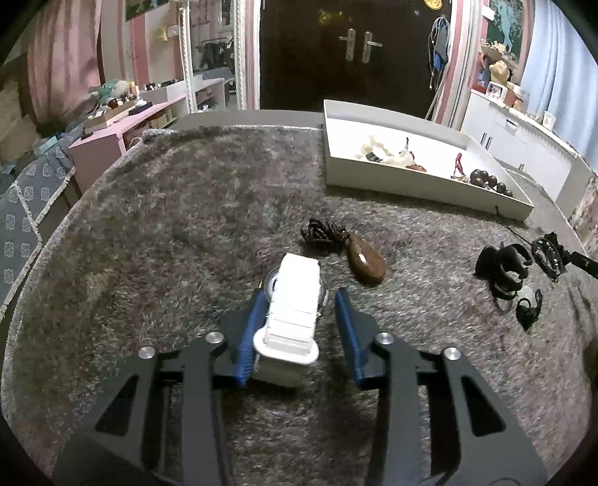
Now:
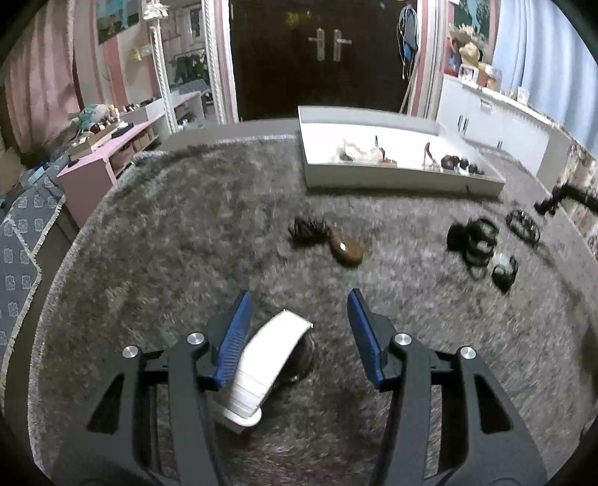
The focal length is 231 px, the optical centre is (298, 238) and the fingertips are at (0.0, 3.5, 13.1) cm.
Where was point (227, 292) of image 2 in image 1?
[218, 299]
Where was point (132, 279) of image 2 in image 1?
[115, 266]
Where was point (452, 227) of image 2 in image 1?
[485, 251]
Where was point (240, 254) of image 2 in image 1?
[240, 253]
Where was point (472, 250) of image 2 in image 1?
[501, 280]
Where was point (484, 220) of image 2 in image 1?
[518, 247]
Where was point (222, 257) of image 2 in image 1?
[219, 255]
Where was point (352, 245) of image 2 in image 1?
[373, 258]
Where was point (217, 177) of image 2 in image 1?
[227, 162]
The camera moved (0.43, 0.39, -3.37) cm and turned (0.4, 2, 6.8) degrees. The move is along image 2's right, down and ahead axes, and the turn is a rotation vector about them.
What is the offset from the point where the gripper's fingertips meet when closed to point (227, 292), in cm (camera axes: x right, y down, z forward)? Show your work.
In image 1: (218, 299)
Lens distortion: small
Corrected for the turn = (218, 299) rotated by (-0.4, -2, -6.8) degrees = (217, 311)
Disparity in y = 311 − 292 = 19 px
Pixels from centre = 311 − 238 = 73 px
Depth = (focal length × move down − pixels from centre × move ahead) / disparity = (231 × 0.39 − 73 × (-3.37)) / 19 = (90.09 − (-246.01)) / 19 = 336.1 / 19 = 17.7 cm
Right of the camera ≈ -5.8 cm
Down from the camera ≈ 4.4 cm
Offset = (right, down, depth) − fingertips = (-5.8, 4.4, 17.7) − (0.0, 3.5, 13.1) = (-5.8, 0.9, 4.6) cm
Is that point where the fingertips would close? no
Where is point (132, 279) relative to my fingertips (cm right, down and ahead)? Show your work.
In image 1: (115, 266)
Lens distortion: too large to triangulate
Estimated depth ≈ 17.2 cm
Right of the camera ≈ -15.5 cm
Down from the camera ≈ 3.8 cm
Offset = (right, down, depth) − fingertips = (-15.5, 3.8, 17.2) − (0.0, 3.5, 13.1) = (-15.5, 0.3, 4.1) cm
Is that point where the fingertips would close? no
